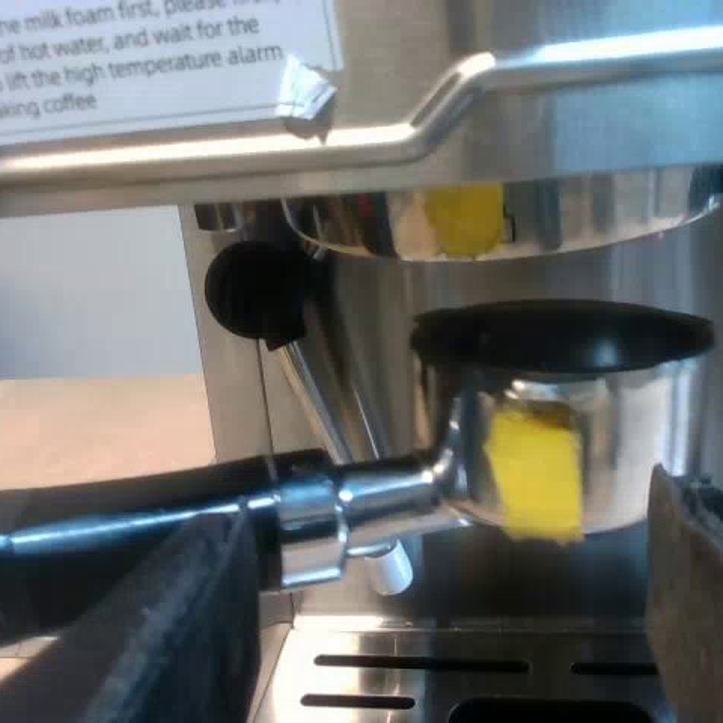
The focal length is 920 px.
Operator: Ignore everything else; how wide is the black knob (mm)?
Robot: approximately 27 mm
Operator: which is deeper the black knob or the drip tray
Robot: the drip tray
Operator: What's the range from the camera to the metal holder (mm)?
Robot: approximately 181 mm
Operator: What is the Euclidean distance between the printed label located at column 124, row 61 and the drip tray located at column 395, row 665 (mm)?
Robot: approximately 211 mm
